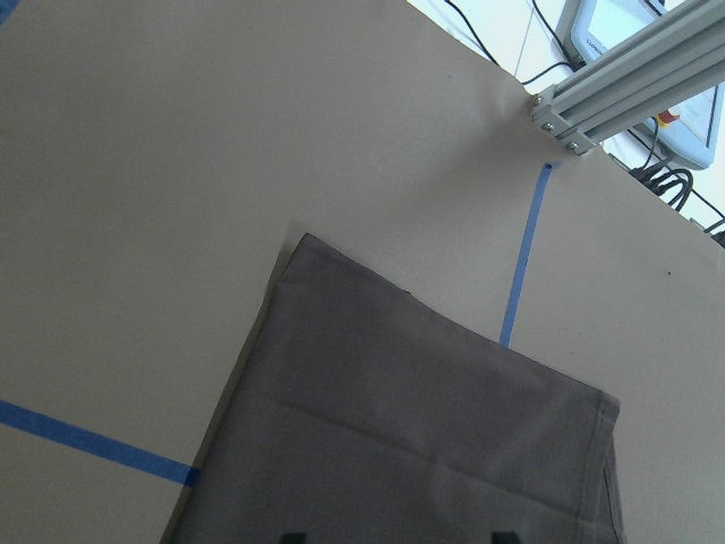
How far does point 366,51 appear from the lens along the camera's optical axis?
42.0 cm

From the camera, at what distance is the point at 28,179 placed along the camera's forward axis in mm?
290

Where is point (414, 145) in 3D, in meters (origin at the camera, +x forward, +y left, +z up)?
(0.423, -0.041, 0.104)

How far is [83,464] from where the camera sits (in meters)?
0.27

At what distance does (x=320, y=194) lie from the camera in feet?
1.23

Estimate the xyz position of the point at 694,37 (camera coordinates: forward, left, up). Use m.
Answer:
(0.365, -0.231, 0.165)

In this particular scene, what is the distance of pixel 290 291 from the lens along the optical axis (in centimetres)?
34.6

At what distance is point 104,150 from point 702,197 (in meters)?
0.79

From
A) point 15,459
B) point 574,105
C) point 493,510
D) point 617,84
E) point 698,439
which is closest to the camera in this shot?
point 15,459

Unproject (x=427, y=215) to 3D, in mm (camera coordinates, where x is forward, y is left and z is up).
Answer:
(415, -51, 47)

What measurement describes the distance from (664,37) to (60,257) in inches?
16.52

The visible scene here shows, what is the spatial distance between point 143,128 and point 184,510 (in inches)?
8.90

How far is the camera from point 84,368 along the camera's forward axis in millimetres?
283

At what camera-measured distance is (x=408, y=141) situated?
0.42 meters

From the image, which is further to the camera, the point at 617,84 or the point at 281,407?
the point at 617,84

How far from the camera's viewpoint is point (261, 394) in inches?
12.67

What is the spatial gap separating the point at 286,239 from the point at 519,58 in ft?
1.53

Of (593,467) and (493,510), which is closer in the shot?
(493,510)

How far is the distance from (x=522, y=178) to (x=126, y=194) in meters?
0.33

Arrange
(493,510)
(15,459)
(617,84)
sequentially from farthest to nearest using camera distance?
(617,84) > (493,510) > (15,459)

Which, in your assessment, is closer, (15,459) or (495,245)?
(15,459)

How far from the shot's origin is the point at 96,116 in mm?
314

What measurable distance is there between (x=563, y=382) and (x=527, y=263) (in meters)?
0.10
